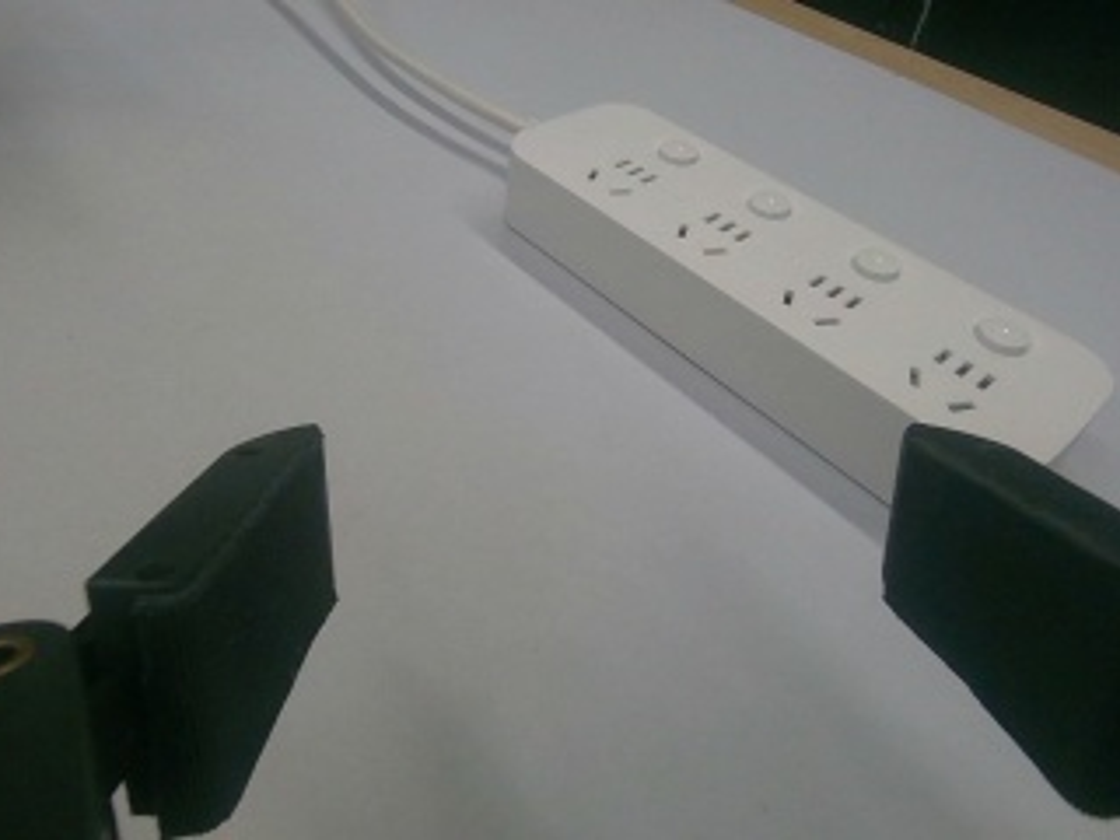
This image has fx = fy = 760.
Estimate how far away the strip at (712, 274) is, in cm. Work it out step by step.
True size ≈ 18.6 cm
Opposite edges: (513, 165), (1050, 459)
Size in the image = √((1050 − 513)² + (459 − 165)²) = 612 px
Depth = focal length × true size ÷ size in the image = 760 × 18.6 ÷ 612 = 23.1 cm
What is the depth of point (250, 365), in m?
0.23
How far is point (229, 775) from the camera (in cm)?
6.9
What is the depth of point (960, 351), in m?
0.21
